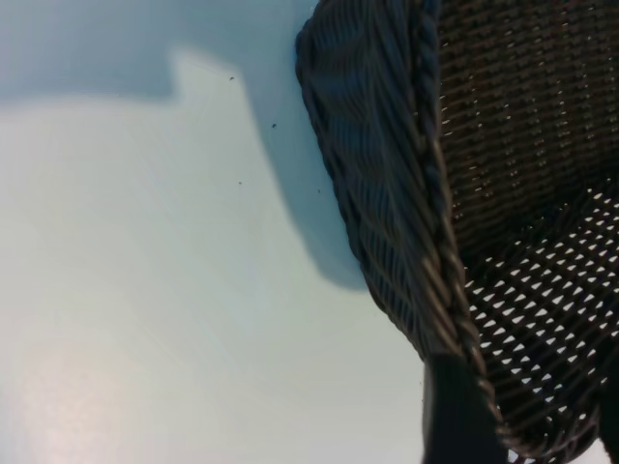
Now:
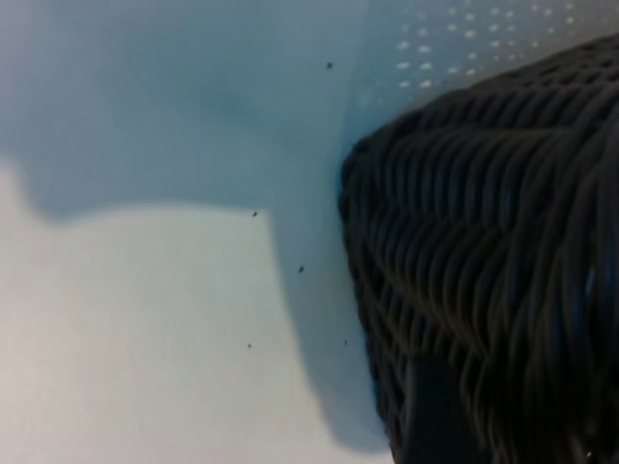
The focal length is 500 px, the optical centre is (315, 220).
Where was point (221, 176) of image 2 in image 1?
[203, 45]
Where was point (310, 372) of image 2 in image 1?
[293, 215]
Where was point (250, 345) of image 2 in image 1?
[239, 183]
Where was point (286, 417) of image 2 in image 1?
[277, 251]
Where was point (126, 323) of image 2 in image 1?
[145, 151]
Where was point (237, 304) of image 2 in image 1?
[226, 148]
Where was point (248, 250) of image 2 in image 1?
[229, 106]
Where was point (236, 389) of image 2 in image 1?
[233, 219]
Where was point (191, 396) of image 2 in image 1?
[198, 219]
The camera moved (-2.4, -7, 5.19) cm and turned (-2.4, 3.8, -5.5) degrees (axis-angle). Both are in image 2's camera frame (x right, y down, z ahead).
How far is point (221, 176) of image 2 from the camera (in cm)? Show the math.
Match in image 1: (203, 45)
Lens distortion: small
Corrected for the turn = (203, 45) rotated by (2.4, -3.8, 5.5) degrees = (185, 6)
Parallax in y = 6 - 176 = -170 px
Pixels from centre = 6 - 220 = -214 px
Depth = (focal length * move down - pixels from centre * move ahead) / parallax = (500 * (-7) - (-214) * 5.19) / (-170) = (-3500 - (-1110.66)) / (-170) = -2389.34 / (-170) = 14.1 cm
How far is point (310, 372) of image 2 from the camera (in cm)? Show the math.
Match in image 1: (293, 215)
Lens distortion: small
Corrected for the turn = (293, 215) rotated by (2.4, -3.8, 5.5) degrees = (261, 190)
Parallax in y = 190 - 372 = -182 px
Pixels from centre = 190 - 220 = -30 px
Depth = (focal length * move down - pixels from centre * move ahead) / parallax = (500 * (-7) - (-30) * 5.19) / (-182) = (-3500 - (-155.7)) / (-182) = -3344.3 / (-182) = 18.4 cm
